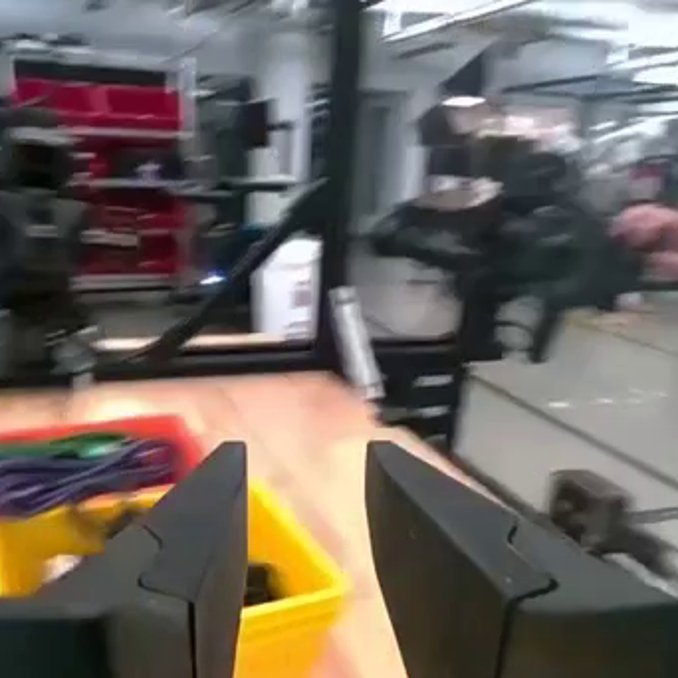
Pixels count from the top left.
the yellow basket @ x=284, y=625 forward separation from the fingertips along the gripper's pointing direction - 12.3 centimetres
